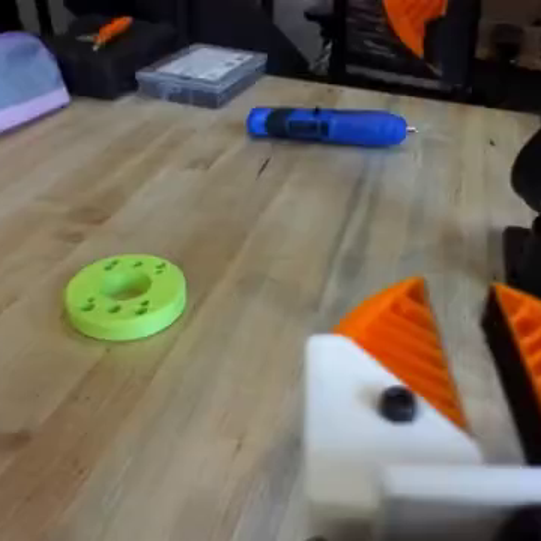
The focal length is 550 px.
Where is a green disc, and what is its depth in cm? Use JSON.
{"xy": [128, 295], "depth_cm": 43.1}
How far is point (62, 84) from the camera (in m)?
0.749
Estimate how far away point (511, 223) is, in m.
0.584
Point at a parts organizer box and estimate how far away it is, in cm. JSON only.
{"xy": [203, 68], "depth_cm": 82.4}
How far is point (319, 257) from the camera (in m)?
0.506
